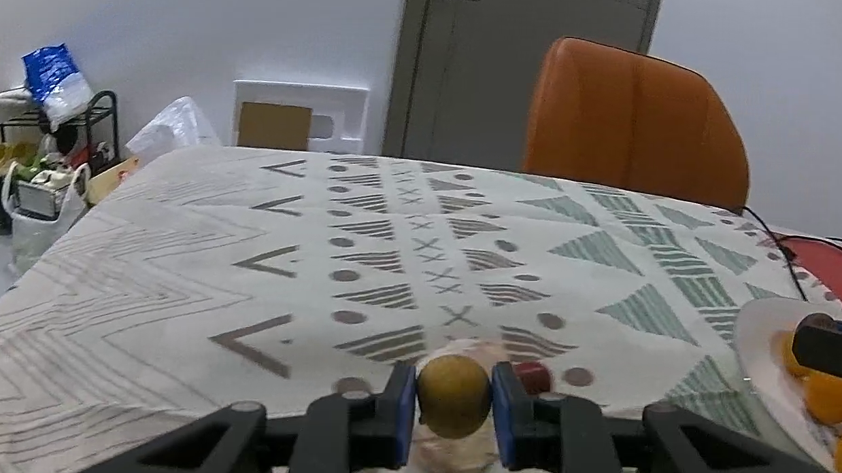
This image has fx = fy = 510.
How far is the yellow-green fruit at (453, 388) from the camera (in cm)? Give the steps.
True span ≈ 2.3 cm
Edge pixels: (453, 355), (453, 438)
Span in the image = 438 − 355 = 83 px
Distance from the camera = focal length × true span ÷ span in the image = 510 × 2.3 ÷ 83 = 14.1 cm
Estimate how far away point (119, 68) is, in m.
1.413
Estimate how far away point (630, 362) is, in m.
0.293
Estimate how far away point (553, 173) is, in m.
0.731
